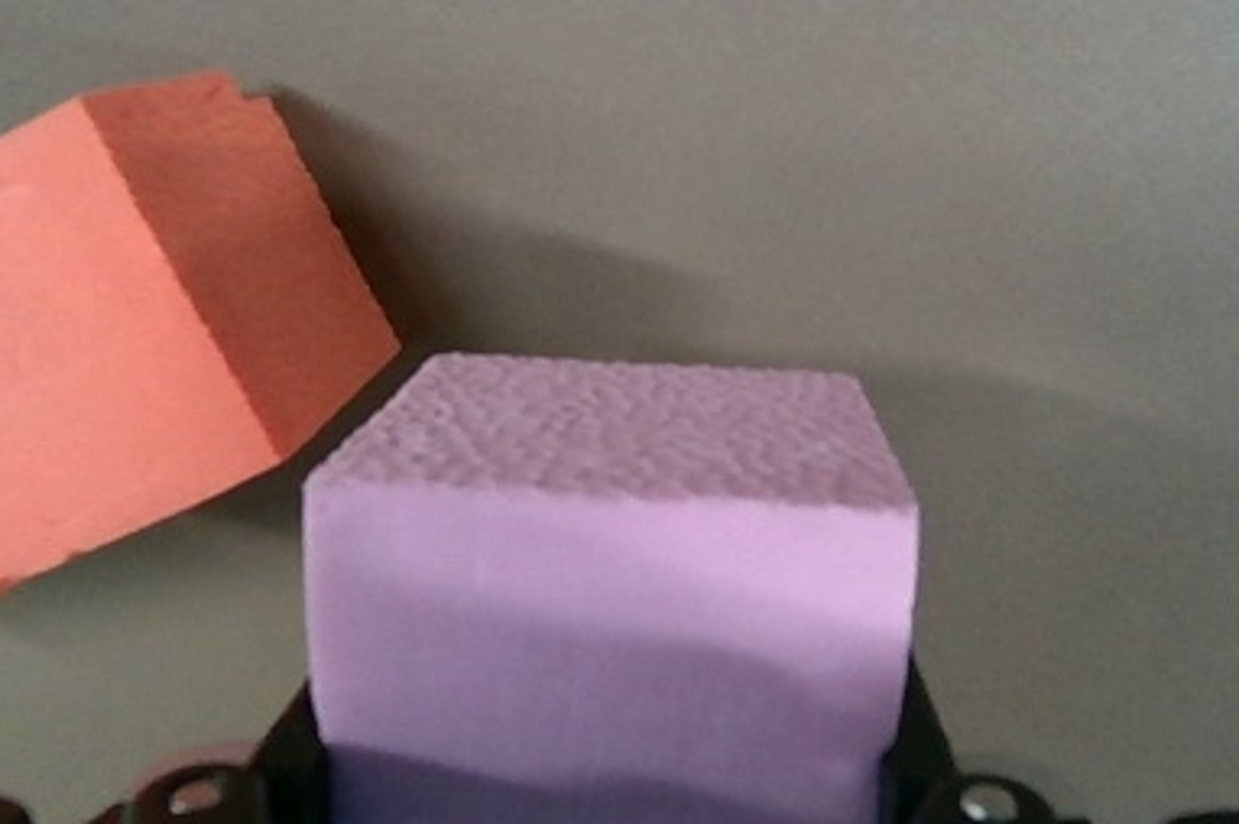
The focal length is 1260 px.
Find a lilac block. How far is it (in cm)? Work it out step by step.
Pixel: (611, 588)
Endpoints: (312, 684), (900, 684)
Size in the image = 900 - 312 = 588 px
True size: about 5.6 cm
Distance from the camera = focal length * true size / size in the image = 1260 * 5.6 / 588 = 12.0 cm
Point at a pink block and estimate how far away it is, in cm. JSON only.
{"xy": [105, 316], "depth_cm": 17.7}
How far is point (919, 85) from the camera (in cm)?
21.9
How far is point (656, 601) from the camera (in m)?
0.12
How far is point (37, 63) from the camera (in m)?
0.23
